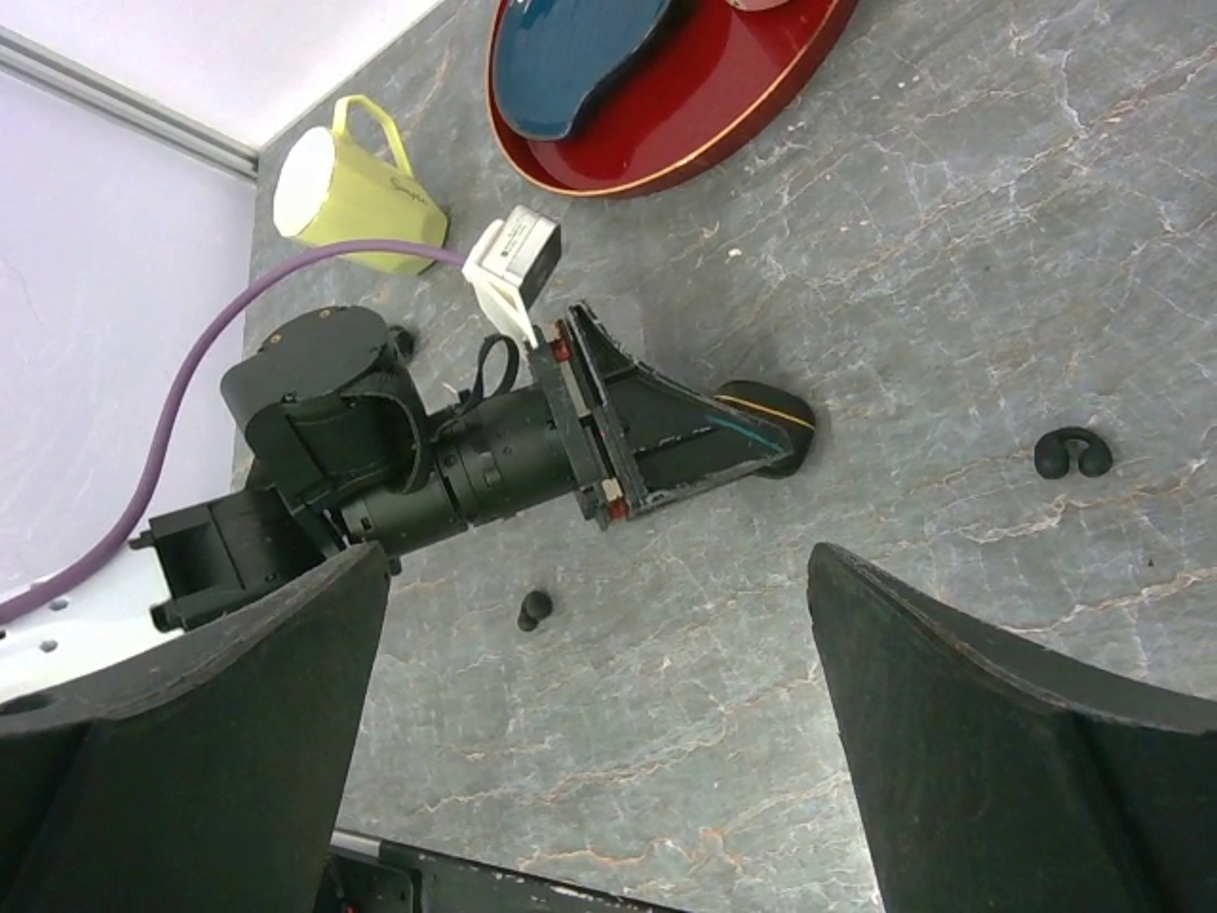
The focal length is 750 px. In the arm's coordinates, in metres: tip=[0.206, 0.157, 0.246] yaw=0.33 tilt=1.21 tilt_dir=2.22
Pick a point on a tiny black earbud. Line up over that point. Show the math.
Tiny black earbud: at (1096, 461)
Spot straight below the gripper: (940, 597)
Error right in the picture ≈ 0.067 m
Error up in the picture ≈ 0.051 m
Picture right, in the arm's axes = (cos(yaw), sin(yaw)) = (cos(0.33), sin(0.33)) = (0.946, 0.324)
Picture up, in the arm's axes = (-sin(yaw), cos(yaw)) = (-0.324, 0.946)
Move = error right × picture right + error up × picture up = 0.067 × (0.946, 0.324) + 0.051 × (-0.324, 0.946) = (0.047, 0.070) m
Target = tip + move = (0.206, 0.157) + (0.047, 0.070) = (0.253, 0.227) m
Length of the move = √(0.047² + 0.070²) = 0.084 m
Lined up before moving (within 0.02 m)? 0.084 ≥ 0.02, so no
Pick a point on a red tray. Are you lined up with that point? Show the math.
Red tray: at (729, 71)
Spot straight below the gripper: (940, 597)
Error right in the picture ≈ -0.085 m
Error up in the picture ≈ 0.313 m
Picture right, in the arm's axes = (cos(yaw), sin(yaw)) = (cos(0.33), sin(0.33)) = (0.946, 0.324)
Picture up, in the arm's axes = (-sin(yaw), cos(yaw)) = (-0.324, 0.946)
Move = error right × picture right + error up × picture up = -0.085 × (0.946, 0.324) + 0.313 × (-0.324, 0.946) = (-0.182, 0.269) m
Target = tip + move = (0.206, 0.157) + (-0.182, 0.269) = (0.024, 0.426) m
Length of the move = √((-0.182)² + 0.269²) = 0.325 m
Lined up (within 0.02 m)? 0.325 ≥ 0.02, so no
